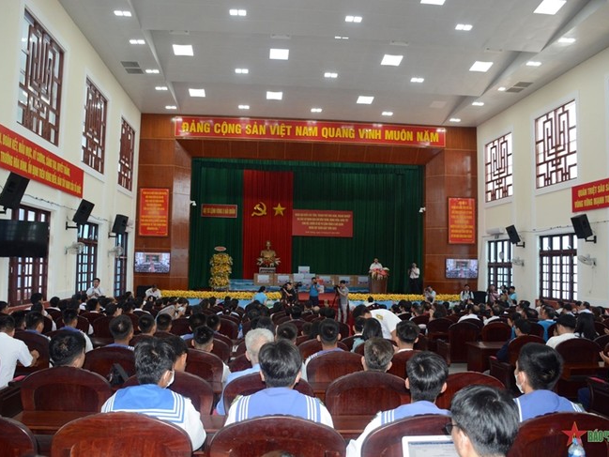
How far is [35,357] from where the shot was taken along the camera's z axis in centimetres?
436

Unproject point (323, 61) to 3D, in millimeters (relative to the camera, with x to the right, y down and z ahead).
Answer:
(474, -4227, 12347)

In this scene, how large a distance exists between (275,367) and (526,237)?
13.4m

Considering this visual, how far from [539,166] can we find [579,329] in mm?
8782

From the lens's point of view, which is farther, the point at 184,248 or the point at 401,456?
the point at 184,248

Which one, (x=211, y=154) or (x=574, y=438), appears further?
(x=211, y=154)

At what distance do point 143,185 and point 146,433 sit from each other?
15.4 m

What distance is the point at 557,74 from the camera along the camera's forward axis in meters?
12.5

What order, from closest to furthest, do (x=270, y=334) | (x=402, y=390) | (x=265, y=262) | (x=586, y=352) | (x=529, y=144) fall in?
(x=402, y=390) → (x=270, y=334) → (x=586, y=352) → (x=529, y=144) → (x=265, y=262)

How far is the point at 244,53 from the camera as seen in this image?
12.0 meters

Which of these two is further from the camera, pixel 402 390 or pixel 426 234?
pixel 426 234

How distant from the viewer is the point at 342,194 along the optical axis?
68.4 ft

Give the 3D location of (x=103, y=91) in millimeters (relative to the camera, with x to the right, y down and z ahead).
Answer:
(-5128, -3498, 12419)

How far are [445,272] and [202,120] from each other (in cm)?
980

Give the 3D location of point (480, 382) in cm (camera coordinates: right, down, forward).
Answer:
(103, 90, 285)

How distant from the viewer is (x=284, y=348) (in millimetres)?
2361

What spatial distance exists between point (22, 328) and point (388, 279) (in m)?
15.6

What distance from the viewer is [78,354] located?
292cm

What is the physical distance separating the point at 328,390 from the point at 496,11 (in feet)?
30.7

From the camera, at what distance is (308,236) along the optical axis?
807 inches

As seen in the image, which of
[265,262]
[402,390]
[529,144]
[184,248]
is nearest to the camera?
[402,390]

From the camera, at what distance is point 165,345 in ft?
7.73

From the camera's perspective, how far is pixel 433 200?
1738cm
